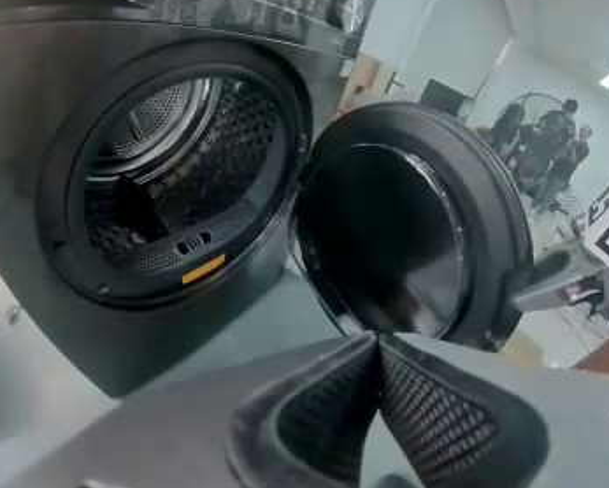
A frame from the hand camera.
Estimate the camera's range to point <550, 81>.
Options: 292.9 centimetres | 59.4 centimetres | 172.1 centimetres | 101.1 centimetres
292.9 centimetres
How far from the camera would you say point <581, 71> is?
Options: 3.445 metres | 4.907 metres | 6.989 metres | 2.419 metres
2.419 metres
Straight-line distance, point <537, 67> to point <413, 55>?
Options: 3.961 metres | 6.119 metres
3.961 metres
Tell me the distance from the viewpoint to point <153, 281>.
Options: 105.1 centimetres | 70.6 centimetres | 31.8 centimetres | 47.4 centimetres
47.4 centimetres
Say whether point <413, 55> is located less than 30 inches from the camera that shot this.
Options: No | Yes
No
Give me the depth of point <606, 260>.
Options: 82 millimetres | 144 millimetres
144 millimetres
